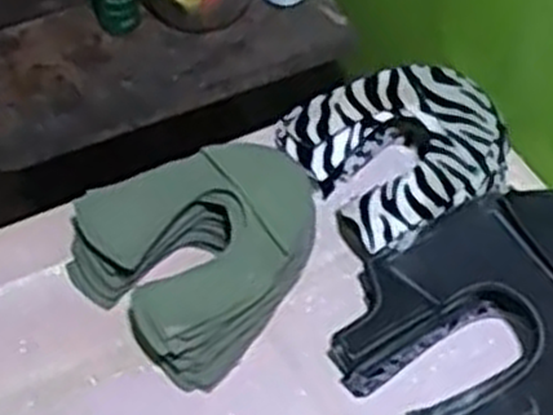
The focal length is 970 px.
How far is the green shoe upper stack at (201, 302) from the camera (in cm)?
77.4
